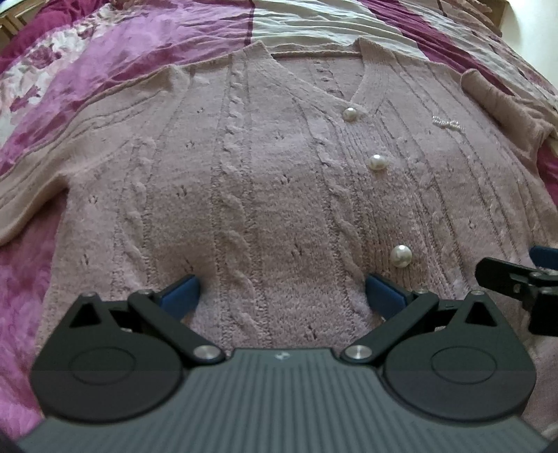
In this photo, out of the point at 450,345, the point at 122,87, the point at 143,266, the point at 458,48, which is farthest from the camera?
the point at 458,48

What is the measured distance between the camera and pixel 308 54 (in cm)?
28.6

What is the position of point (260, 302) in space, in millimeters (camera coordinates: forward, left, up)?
(136, 12, -49)

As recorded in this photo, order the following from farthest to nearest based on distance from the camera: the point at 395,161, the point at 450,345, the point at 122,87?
the point at 122,87 → the point at 395,161 → the point at 450,345

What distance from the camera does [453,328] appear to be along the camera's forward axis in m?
0.06

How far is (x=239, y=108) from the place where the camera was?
0.735 feet

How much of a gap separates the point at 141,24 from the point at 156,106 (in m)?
0.47

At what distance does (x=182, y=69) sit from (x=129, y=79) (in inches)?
2.77

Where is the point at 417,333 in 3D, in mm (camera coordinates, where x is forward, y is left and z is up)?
(71, -44, -40)

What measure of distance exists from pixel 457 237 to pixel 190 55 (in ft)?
1.25

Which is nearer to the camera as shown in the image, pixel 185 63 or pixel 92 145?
pixel 92 145

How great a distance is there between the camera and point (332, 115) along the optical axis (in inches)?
8.59

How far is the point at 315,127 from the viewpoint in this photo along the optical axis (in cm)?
20.7

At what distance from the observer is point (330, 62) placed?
0.28 metres

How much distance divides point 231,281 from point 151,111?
0.19m

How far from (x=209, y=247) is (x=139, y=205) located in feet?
0.20

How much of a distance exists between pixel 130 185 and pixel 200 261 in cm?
8.4

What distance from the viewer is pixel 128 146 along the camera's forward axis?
191mm

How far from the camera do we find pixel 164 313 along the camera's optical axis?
2.96 inches

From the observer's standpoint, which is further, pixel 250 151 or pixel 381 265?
pixel 250 151

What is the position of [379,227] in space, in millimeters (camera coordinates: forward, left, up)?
(158, -62, -9)

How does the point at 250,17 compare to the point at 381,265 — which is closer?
the point at 381,265

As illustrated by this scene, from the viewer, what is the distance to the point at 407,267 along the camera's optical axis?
145mm
